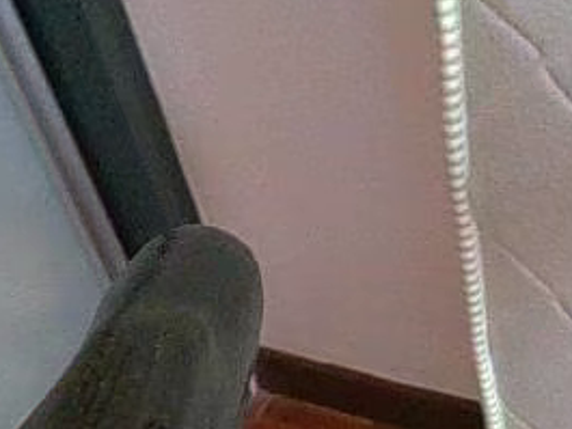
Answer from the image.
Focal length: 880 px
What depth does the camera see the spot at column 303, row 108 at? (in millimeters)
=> 667 mm
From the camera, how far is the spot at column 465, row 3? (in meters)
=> 0.387 m
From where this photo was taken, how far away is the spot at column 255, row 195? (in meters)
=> 0.770 m
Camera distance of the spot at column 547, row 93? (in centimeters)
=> 39.4 cm
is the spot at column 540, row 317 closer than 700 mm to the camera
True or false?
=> True
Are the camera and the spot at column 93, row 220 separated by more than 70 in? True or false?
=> False
